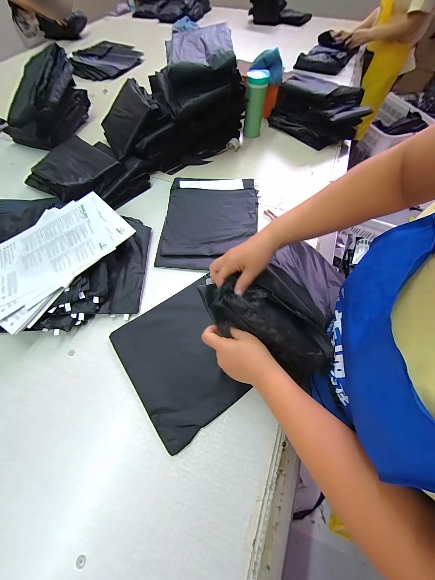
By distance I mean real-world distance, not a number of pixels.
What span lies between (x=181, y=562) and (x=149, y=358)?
309mm

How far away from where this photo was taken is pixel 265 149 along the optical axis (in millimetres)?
846

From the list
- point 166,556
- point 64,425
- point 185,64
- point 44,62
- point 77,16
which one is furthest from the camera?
point 77,16

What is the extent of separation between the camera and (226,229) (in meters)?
0.62

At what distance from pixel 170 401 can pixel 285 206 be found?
646 millimetres

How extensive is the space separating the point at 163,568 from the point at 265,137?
4.084 ft

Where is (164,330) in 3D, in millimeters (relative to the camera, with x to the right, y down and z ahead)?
(-122, 93, 473)

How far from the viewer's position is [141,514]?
13.32 inches

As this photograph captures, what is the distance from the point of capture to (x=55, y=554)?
0.32 metres

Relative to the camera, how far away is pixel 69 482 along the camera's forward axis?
36.2 centimetres

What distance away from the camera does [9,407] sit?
417 mm

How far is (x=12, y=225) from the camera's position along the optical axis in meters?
0.58

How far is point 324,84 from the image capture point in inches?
51.14

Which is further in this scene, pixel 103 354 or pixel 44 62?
pixel 44 62

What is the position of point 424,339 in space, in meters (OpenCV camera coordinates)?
(0.166, 0.040, 0.166)

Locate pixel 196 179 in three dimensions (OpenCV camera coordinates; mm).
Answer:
(-72, -386, 720)

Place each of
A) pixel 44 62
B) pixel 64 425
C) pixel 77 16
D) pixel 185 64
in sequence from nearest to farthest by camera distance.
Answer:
pixel 64 425
pixel 185 64
pixel 44 62
pixel 77 16

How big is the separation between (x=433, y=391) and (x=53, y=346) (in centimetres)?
61.3

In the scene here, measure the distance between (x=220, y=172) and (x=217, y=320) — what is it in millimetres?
607

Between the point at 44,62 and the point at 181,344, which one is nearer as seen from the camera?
the point at 181,344

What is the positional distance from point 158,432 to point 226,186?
0.71 meters

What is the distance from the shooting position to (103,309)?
1.606ft

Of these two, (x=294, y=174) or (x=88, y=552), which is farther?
(x=294, y=174)
